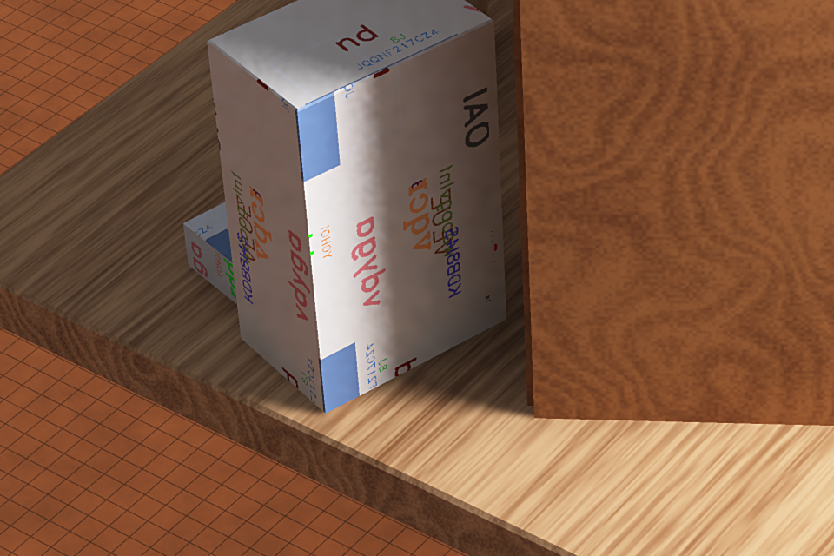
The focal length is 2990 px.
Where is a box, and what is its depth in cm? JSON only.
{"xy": [360, 186], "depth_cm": 122.4}
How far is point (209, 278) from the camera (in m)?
1.352
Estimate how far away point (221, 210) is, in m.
1.354
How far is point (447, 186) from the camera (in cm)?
125.6
